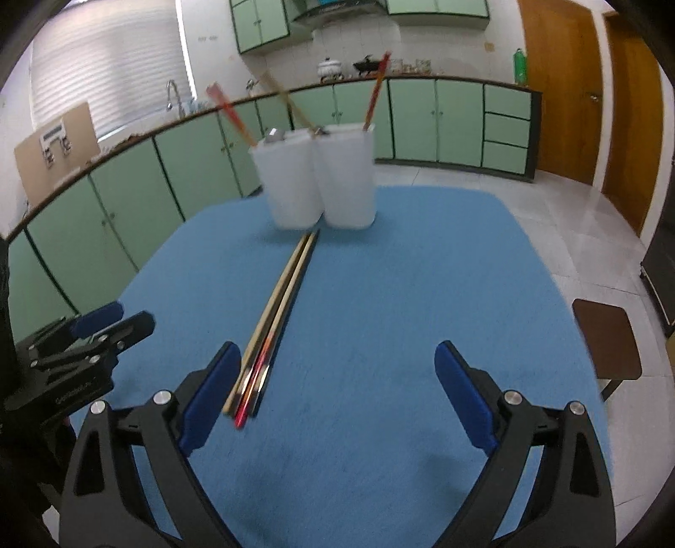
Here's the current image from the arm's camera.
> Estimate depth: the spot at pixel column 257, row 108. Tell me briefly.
Roughly 1629 mm.
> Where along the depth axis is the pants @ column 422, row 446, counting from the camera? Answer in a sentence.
The camera can't see the pants from here.
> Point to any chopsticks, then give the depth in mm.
column 279, row 299, 241 mm
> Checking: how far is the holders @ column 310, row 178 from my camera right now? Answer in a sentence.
I'd say 297 mm.
